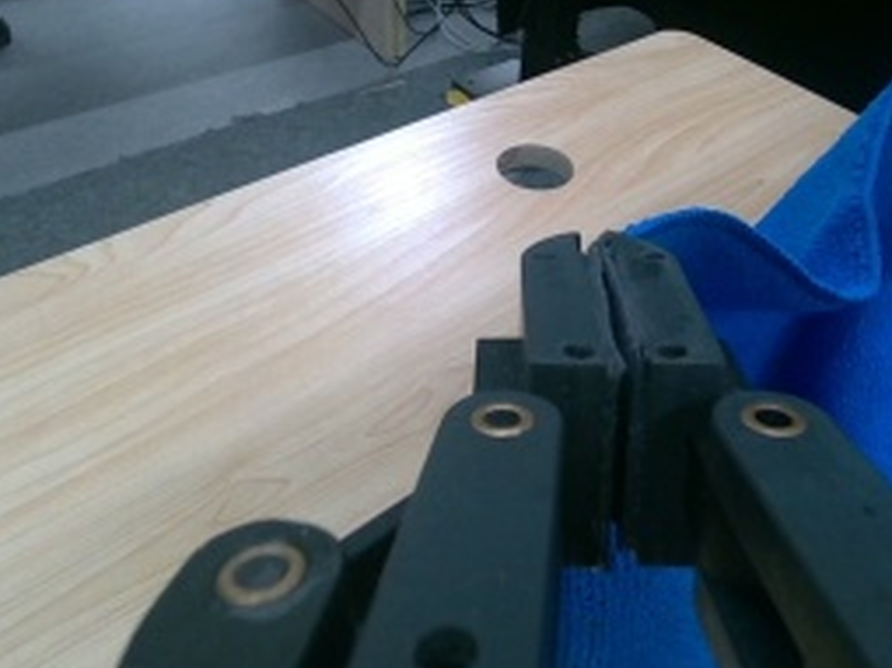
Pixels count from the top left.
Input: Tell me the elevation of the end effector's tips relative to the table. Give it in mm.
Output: approx. 200 mm
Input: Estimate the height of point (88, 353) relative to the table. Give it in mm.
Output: approx. 0 mm
